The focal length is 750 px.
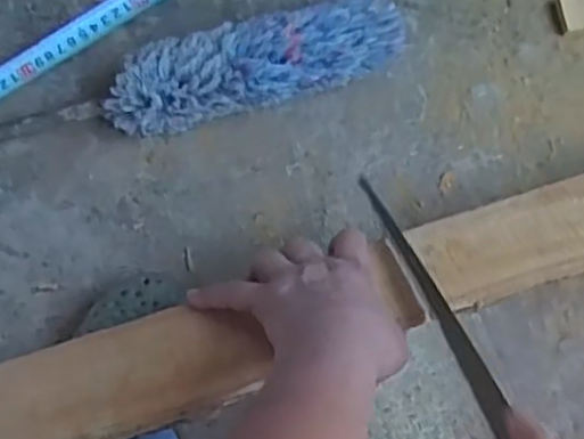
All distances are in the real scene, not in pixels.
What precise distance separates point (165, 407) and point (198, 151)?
22.4 cm

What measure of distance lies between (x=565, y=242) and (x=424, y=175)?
0.418 ft

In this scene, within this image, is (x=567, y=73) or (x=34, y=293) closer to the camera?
(x=34, y=293)

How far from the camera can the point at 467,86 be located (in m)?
0.624

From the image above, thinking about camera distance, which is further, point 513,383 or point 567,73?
point 567,73

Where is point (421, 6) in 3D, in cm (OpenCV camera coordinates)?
(10.9, -17.8, 64.3)

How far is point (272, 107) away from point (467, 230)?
0.187m

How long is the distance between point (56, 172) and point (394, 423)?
320mm

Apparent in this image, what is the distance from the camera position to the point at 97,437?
1.459ft

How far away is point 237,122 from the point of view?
60.2 centimetres

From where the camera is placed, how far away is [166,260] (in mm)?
568

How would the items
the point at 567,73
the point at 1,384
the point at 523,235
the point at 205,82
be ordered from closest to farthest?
the point at 1,384, the point at 523,235, the point at 205,82, the point at 567,73

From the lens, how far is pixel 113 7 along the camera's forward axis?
0.589 meters

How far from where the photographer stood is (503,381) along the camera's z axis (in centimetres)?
55.1

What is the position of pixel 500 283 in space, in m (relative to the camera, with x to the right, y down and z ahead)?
(0.135, 0.041, 0.490)

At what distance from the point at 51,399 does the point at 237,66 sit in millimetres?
274

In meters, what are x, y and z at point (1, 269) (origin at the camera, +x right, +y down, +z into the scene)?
(-0.219, 0.038, 0.561)

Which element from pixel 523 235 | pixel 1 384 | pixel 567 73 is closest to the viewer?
pixel 1 384

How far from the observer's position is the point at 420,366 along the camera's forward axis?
55.1cm

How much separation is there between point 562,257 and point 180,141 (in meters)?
0.297

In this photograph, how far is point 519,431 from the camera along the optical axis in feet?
1.247

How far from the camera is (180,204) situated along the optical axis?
585 mm

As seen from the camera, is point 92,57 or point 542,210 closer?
point 542,210
